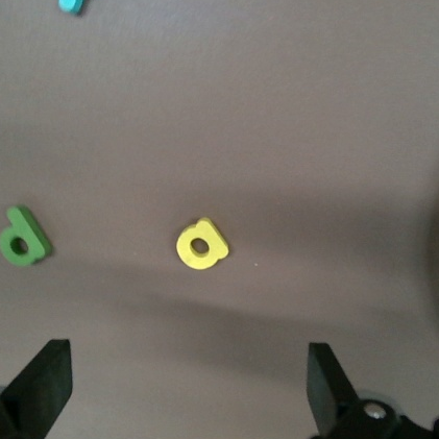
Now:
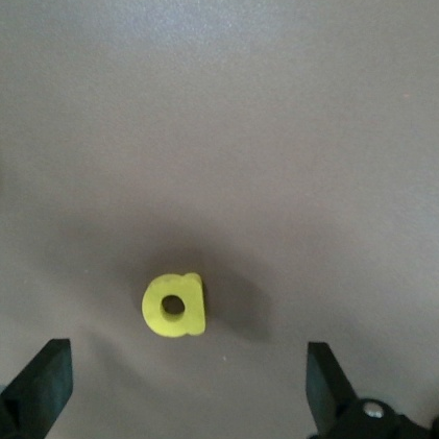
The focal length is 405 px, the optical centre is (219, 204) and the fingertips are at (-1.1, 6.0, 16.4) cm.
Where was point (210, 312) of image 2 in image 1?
[229, 238]
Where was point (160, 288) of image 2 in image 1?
[185, 237]
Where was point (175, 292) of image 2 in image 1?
[196, 235]
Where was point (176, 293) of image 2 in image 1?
[197, 236]
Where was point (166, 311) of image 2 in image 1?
[196, 251]
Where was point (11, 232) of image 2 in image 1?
[77, 253]
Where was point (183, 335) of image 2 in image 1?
[216, 261]
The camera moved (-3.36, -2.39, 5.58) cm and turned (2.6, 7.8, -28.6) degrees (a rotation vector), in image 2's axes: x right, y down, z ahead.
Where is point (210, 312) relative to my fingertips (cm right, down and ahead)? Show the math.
In image 1: (229, 238)
Lens distortion: small
Without the rotation = (229, 238) rotated by (-2.6, -7.8, 28.6) degrees = (154, 243)
Parallax in y = 243 − 312 = -69 px
Pixels from centre = 243 − 204 = 39 px
Depth = (focal length × move down − pixels from centre × move ahead) ÷ parallax = (405 × (-2.39) − 39 × 5.58) ÷ (-69) = (-967.95 − 217.62) ÷ (-69) = -1185.57 ÷ (-69) = 17.2 cm
Right of the camera = (x − centre x) × depth ÷ focal length = (210 − 219) × 17.2 ÷ 405 = -0.4 cm
Down from the camera = (y − centre y) × depth ÷ focal length = (312 − 204) × 17.2 ÷ 405 = 4.6 cm
From the fingertips = (right, down, depth) − fingertips = (-0.4, 4.6, 17.2) − (-1.1, 6.0, 16.4) = (0.7, -1.4, 0.8) cm
Between the fingers? maybe
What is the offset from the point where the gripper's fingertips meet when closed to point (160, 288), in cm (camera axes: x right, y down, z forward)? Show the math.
In image 1: (185, 237)
Lens distortion: small
Without the rotation = (185, 237) rotated by (-2.6, -7.8, 28.6) degrees = (114, 221)
Parallax in y = 221 − 288 = -67 px
Pixels from centre = 221 − 204 = 17 px
Depth = (focal length × move down − pixels from centre × move ahead) ÷ parallax = (405 × (-2.39) − 17 × 5.58) ÷ (-67) = (-967.95 − 94.86) ÷ (-67) = -1062.81 ÷ (-67) = 15.9 cm
Right of the camera = (x − centre x) × depth ÷ focal length = (160 − 219) × 15.9 ÷ 405 = -2.3 cm
Down from the camera = (y − centre y) × depth ÷ focal length = (288 − 204) × 15.9 ÷ 405 = 3.3 cm
From the fingertips = (right, down, depth) − fingertips = (-2.3, 3.3, 15.9) − (-1.1, 6.0, 16.4) = (-1.2, -2.7, -0.5) cm
Between the fingers? no
